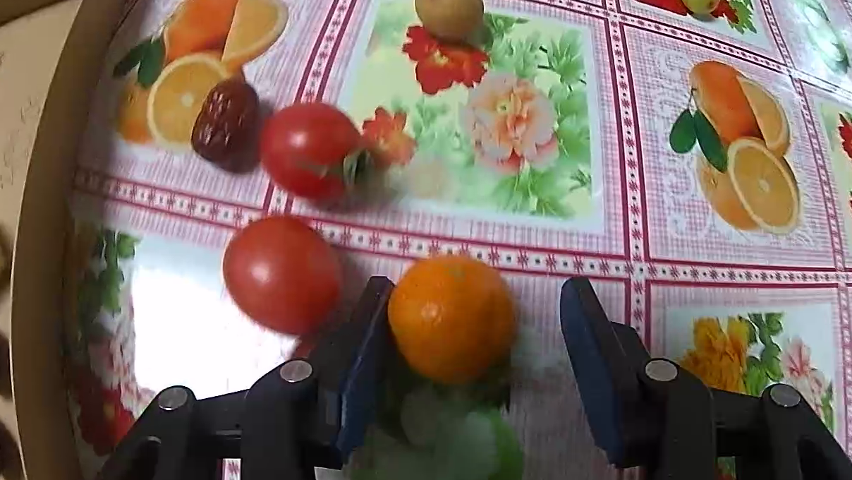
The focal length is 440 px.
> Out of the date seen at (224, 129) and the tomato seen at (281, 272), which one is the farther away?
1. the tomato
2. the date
2
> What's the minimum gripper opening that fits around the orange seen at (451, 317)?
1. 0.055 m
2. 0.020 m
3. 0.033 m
3
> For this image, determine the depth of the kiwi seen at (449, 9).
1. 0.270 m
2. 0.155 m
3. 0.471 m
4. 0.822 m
2
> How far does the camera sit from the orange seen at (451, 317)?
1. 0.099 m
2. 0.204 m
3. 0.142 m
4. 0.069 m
1
